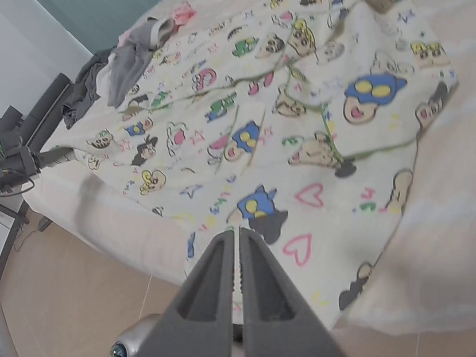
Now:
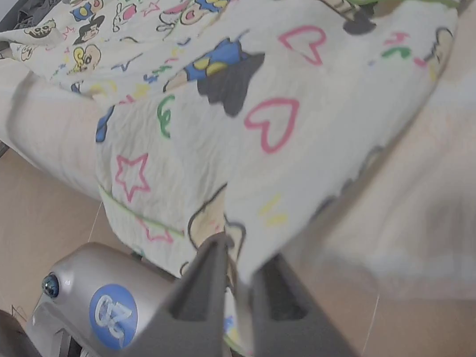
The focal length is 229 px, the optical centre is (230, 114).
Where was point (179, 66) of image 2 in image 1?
[233, 202]
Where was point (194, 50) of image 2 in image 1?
[240, 189]
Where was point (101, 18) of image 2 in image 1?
[155, 139]
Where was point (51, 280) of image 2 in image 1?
[118, 348]
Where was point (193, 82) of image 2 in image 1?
[245, 219]
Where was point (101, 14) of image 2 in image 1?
[154, 135]
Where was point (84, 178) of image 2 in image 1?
[167, 272]
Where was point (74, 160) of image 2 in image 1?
[157, 259]
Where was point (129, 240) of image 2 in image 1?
hidden
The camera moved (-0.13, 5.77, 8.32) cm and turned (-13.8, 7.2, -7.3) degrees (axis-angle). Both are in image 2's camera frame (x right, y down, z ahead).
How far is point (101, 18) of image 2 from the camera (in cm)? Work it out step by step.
Match in image 1: (155, 139)
Lens distortion: too large to triangulate
Estimated depth ≈ 25.5 cm
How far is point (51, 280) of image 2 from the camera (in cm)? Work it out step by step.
Match in image 1: (118, 348)
Lens distortion: too large to triangulate
Estimated depth ≈ 27.3 cm
